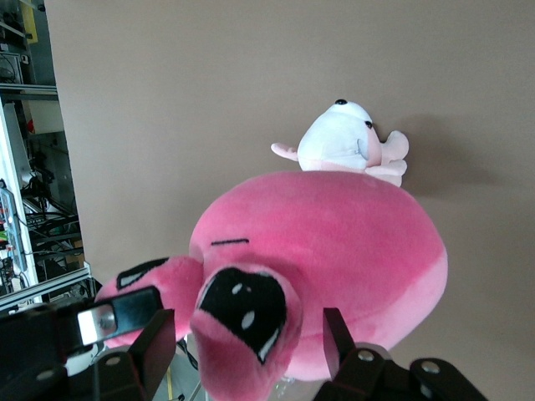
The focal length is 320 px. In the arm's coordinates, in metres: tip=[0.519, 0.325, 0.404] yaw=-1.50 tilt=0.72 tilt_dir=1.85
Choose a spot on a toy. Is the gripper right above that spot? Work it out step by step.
Toy: pixel (294, 244)
Where the gripper would land: (443, 187)
Offset right in the picture: about 0.015 m (measured in the arm's xy plane; from this camera angle, the point appears left of the landing spot)
Offset up in the picture: about 0.038 m (measured in the arm's xy plane; from this camera angle, the point appears below the landing spot)
Picture right, in the arm's axes = (cos(yaw), sin(yaw)) = (cos(-1.50), sin(-1.50)) = (0.071, -0.997)
Picture up, in the arm's axes = (-sin(yaw), cos(yaw)) = (0.997, 0.071)
Move = offset right * picture right + offset up * picture up = 0.015 * (0.071, -0.997) + 0.038 * (0.997, 0.071) = (0.039, -0.012) m
Target = tip + move = (0.519, 0.325) + (0.039, -0.012) = (0.558, 0.313) m
Distance to move = sqrt(0.039^2 + (-0.012)^2) = 0.041 m
Lined up (within 0.02 m)? 0.041 >= 0.02, so no
